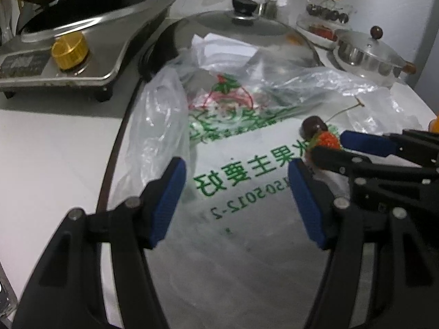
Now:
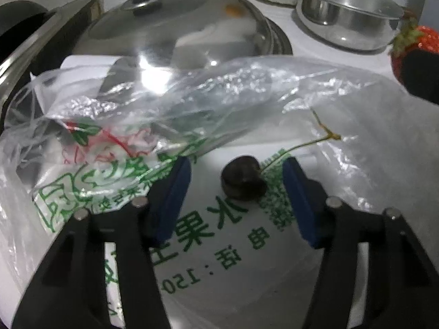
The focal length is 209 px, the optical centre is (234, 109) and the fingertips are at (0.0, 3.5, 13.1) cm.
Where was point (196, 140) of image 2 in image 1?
[291, 106]
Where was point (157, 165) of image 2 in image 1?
[265, 116]
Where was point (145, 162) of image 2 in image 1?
[258, 114]
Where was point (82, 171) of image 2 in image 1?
[205, 114]
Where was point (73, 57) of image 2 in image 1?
[215, 36]
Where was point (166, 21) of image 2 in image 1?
[259, 35]
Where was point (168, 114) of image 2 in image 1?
[285, 86]
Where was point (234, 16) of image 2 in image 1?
[294, 43]
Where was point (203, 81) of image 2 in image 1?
[306, 73]
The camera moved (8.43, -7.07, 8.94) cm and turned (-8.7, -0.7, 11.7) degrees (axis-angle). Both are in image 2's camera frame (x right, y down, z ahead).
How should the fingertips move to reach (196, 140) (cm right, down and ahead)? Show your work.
Match in image 1: (291, 106)
Lens distortion: small
Without the rotation = (291, 106) rotated by (8.7, 0.7, -11.7) degrees = (290, 62)
Disparity in x = 290 − 196 = 94 px
Pixels from centre = 290 − 234 = 56 px
Depth = (focal length × move right − pixels from centre × move ahead) ÷ disparity = (209 × 8.43 − 56 × 8.94) ÷ 94 = (1761.87 − 500.64) ÷ 94 = 1261.23 ÷ 94 = 13.4 cm
Right of the camera = (x − centre x) × depth ÷ focal length = (196 − 234) × 13.4 ÷ 209 = -2.4 cm
Down from the camera = (y − centre y) × depth ÷ focal length = (140 − 109) × 13.4 ÷ 209 = 2.0 cm
Offset = (right, down, depth) − fingertips = (-2.4, 2.0, 13.4) − (0.0, 3.5, 13.1) = (-2.4, -1.5, 0.3) cm
Between the fingers? maybe
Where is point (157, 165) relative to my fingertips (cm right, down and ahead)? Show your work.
Match in image 1: (265, 116)
Lens distortion: small
Without the rotation = (265, 116) rotated by (8.7, 0.7, -11.7) degrees = (265, 78)
Disparity in x = 265 − 157 = 108 px
Pixels from centre = 265 − 234 = 31 px
Depth = (focal length × move right − pixels from centre × move ahead) ÷ disparity = (209 × 8.43 − 31 × 8.94) ÷ 108 = (1761.87 − 277.14) ÷ 108 = 1484.73 ÷ 108 = 13.7 cm
Right of the camera ≈ -5.5 cm
Down from the camera ≈ 3.9 cm
Offset = (right, down, depth) − fingertips = (-5.5, 3.9, 13.7) − (0.0, 3.5, 13.1) = (-5.5, 0.4, 0.6) cm
Between the fingers? no
